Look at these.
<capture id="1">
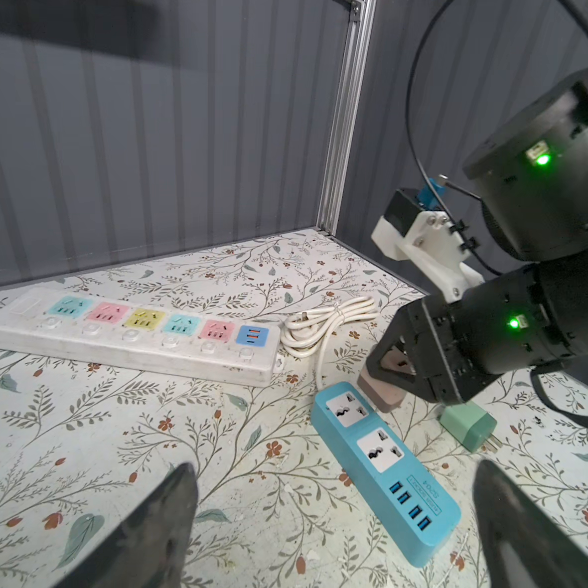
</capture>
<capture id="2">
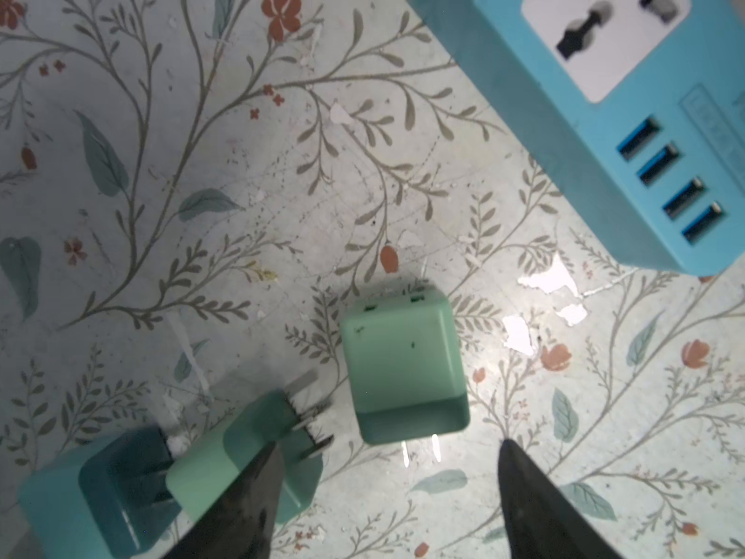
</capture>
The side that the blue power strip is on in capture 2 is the right.
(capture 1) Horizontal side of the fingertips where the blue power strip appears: right
